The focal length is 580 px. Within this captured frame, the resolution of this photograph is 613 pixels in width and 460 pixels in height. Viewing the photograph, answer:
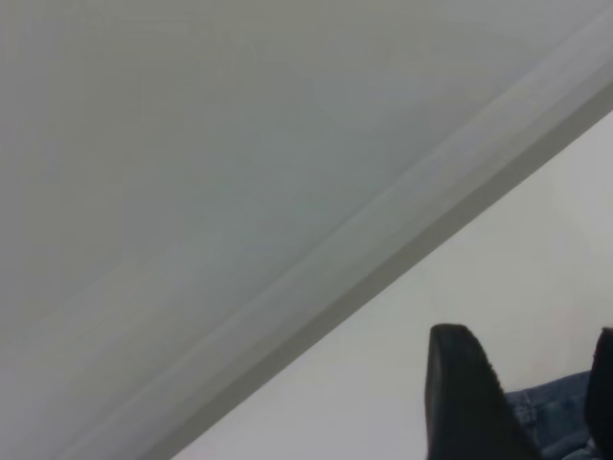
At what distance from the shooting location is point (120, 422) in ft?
1.798

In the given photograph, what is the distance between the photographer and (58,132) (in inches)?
13.47

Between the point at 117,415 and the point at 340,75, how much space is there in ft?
1.206

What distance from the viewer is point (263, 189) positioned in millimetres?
475

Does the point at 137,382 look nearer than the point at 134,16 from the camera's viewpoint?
No

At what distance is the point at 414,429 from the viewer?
0.484m

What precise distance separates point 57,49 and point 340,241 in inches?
12.99

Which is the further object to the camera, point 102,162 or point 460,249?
point 460,249

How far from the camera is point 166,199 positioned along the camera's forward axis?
42.2cm

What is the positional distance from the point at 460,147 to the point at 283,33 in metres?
0.269

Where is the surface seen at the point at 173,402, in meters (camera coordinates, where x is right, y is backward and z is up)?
(-0.130, -0.551, -0.154)

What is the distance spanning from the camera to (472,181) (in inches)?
24.47

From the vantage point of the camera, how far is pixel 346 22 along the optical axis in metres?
0.407

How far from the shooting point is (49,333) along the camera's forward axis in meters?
0.451

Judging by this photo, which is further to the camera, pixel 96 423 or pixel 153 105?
pixel 96 423

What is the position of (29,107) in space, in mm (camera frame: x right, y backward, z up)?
(-155, -323, 71)

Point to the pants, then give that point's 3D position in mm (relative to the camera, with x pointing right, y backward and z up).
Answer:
[552, 417], at (190, -472, -143)

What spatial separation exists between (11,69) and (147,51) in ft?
0.235
